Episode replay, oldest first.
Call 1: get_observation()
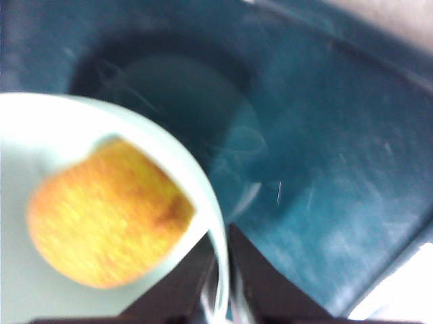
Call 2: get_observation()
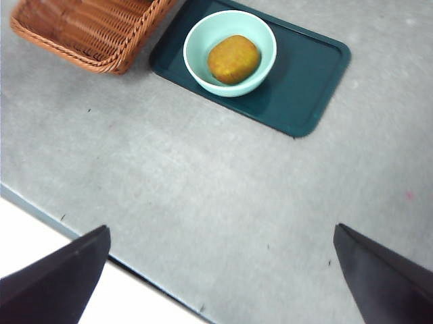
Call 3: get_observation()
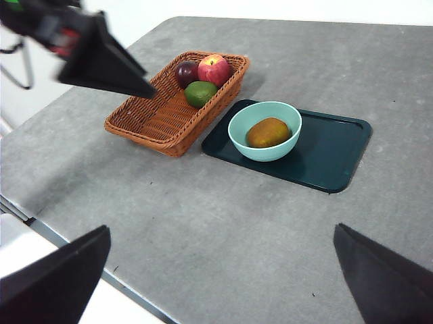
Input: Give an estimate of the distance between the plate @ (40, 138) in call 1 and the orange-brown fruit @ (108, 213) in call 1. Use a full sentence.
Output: The plate @ (40, 138) in call 1 and the orange-brown fruit @ (108, 213) in call 1 are 5.0 centimetres apart.
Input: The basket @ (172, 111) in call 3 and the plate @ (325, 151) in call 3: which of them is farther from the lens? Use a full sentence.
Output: Measured from the camera, the farther of the basket @ (172, 111) in call 3 and the plate @ (325, 151) in call 3 is the basket.
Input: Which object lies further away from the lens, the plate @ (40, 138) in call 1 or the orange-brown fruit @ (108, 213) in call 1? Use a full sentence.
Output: Between the orange-brown fruit @ (108, 213) in call 1 and the plate @ (40, 138) in call 1, the one that lies farther from the camera is the plate.
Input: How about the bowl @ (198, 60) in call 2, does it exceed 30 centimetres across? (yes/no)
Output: no
